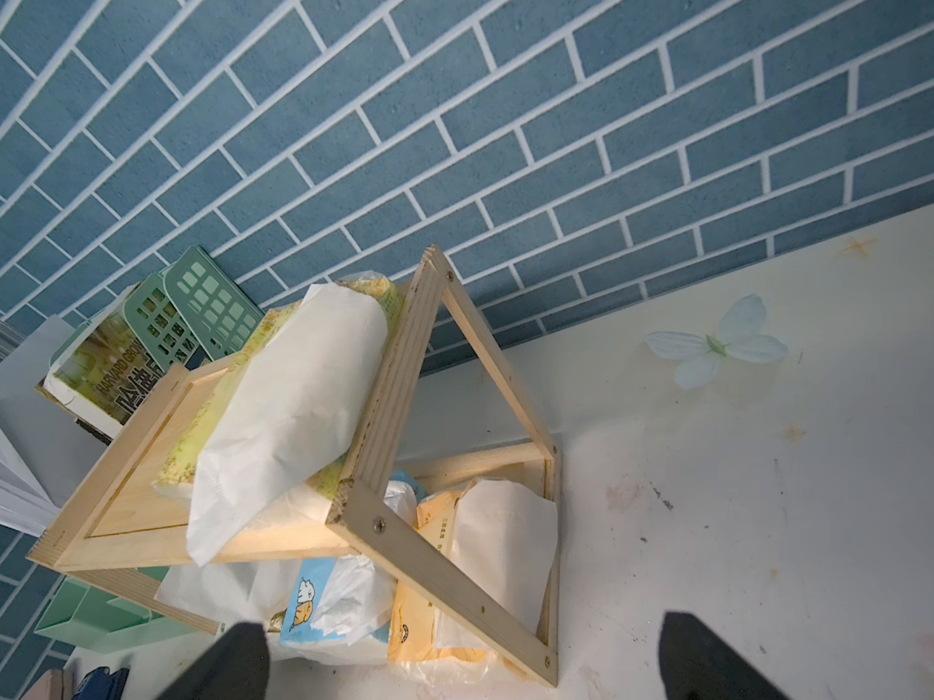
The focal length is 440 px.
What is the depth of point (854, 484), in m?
0.30
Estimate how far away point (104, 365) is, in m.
0.50
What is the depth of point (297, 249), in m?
0.55
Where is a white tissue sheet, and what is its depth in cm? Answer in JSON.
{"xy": [285, 429], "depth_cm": 17.4}
